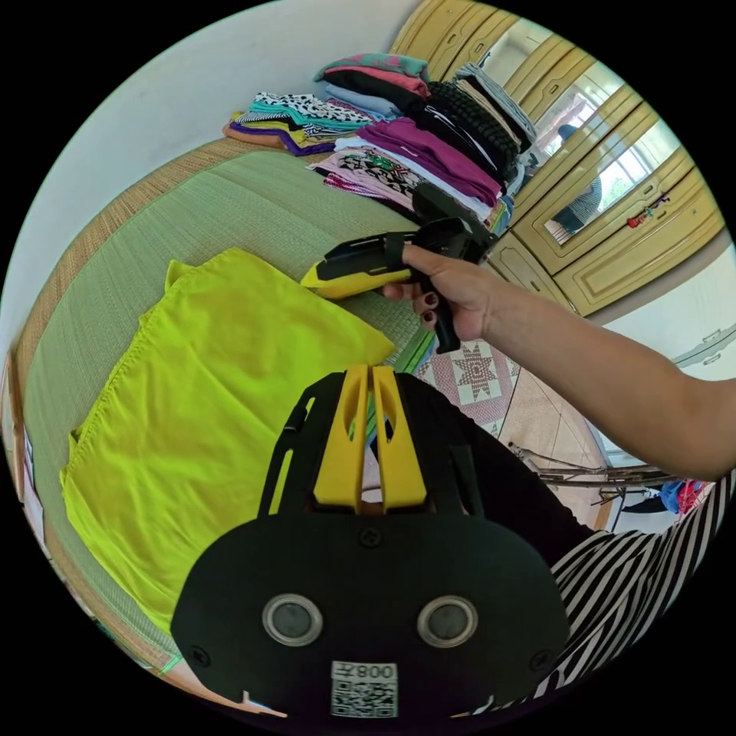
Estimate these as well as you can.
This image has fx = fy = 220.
Checking the spot at (376, 194) against the spot at (205, 386), the one with less depth is the spot at (205, 386).
The spot at (521, 414) sits 56 in from the camera.
The camera is separated from the spot at (228, 522) by 9 in.
The distance separating the spot at (483, 543) and the spot at (228, 522) is roughly 13 in.
The distance of the spot at (499, 415) from the spot at (205, 386) is about 62 in.
From the lens, the spot at (499, 415) is about 53 in away.
The spot at (325, 358) sits 12 in from the camera.
distance from the spot at (325, 358) to the spot at (521, 414) is roughly 66 in
